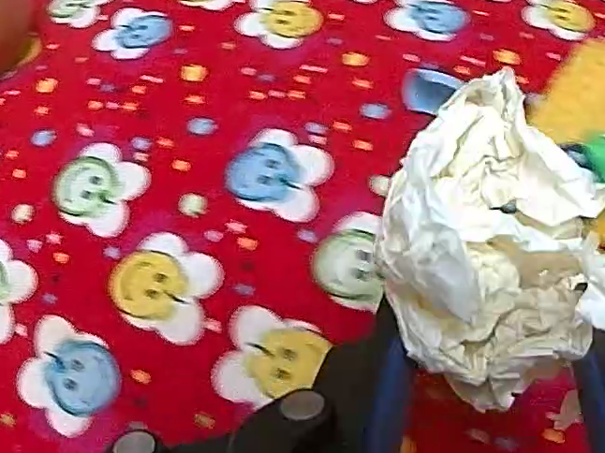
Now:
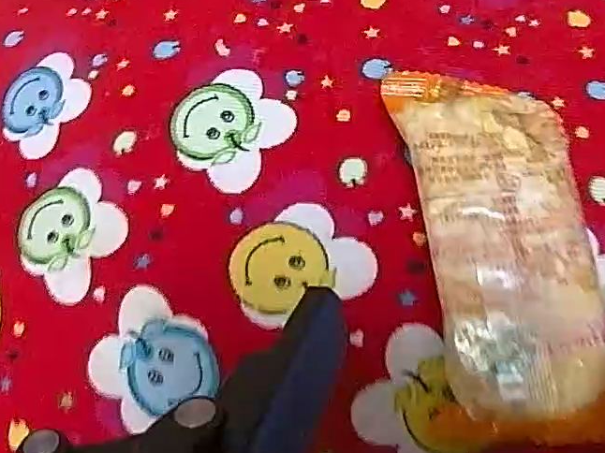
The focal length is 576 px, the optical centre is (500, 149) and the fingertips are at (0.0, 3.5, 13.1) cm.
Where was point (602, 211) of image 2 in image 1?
[381, 200]
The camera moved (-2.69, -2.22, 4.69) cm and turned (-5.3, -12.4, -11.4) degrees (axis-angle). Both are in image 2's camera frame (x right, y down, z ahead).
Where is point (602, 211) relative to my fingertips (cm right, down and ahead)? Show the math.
In image 1: (381, 200)
Lens distortion: small
Without the rotation = (381, 200) rotated by (5.3, 12.4, 11.4) degrees = (504, 135)
Shift in x = 504 − 602 = -98 px
Pixels from centre = 504 − 500 = 4 px
Depth = (focal length × move right − pixels from centre × move ahead) ÷ shift = (576 × (-2.69) − 4 × 4.69) ÷ (-98) = (-1549.44 − 18.76) ÷ (-98) = -1568.2 ÷ (-98) = 16.0 cm
Right of the camera = (x − centre x) × depth ÷ focal length = (602 − 500) × 16.0 ÷ 576 = 2.8 cm
Down from the camera = (y − centre y) × depth ÷ focal length = (211 − 149) × 16.0 ÷ 576 = 1.7 cm
Offset = (right, down, depth) − fingertips = (2.8, 1.7, 16.0) − (0.0, 3.5, 13.1) = (2.8, -1.8, 2.9) cm
Is that point where the fingertips would close? no
